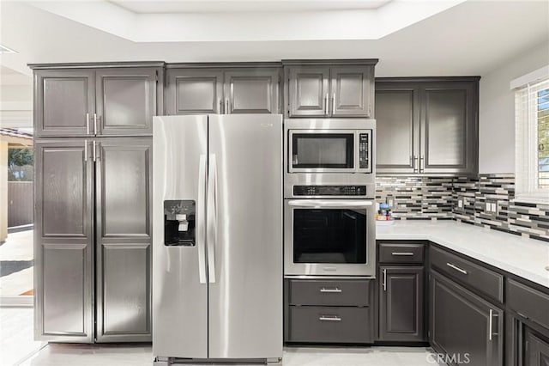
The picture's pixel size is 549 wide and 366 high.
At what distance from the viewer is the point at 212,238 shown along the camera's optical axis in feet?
7.25

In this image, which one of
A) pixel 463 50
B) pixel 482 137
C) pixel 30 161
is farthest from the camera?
pixel 30 161

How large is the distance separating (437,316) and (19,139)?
443cm

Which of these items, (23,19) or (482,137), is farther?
(482,137)

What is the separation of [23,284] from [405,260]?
4.05 metres

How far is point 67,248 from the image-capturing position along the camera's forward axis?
8.21 feet

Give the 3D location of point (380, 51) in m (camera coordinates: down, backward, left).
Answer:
(-0.98, -2.29, -0.79)

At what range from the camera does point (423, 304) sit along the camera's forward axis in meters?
2.44

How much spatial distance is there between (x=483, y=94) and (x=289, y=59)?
1.82m

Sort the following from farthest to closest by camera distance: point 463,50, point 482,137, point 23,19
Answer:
point 482,137
point 463,50
point 23,19

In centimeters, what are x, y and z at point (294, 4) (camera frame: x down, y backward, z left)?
(-118, -204, -13)

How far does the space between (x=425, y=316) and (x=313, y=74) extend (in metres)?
2.12

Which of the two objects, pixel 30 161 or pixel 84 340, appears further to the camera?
pixel 30 161

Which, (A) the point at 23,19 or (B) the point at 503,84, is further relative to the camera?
(B) the point at 503,84

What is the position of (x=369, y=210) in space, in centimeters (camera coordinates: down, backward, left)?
(22, -238, -73)

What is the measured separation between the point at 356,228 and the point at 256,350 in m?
1.17

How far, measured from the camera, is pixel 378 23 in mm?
2096

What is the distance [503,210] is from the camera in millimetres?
2584

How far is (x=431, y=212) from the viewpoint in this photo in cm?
320

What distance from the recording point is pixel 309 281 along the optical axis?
2.42 meters

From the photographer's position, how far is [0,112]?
10.9 ft

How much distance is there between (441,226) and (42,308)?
3.50 meters

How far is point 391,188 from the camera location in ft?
10.5
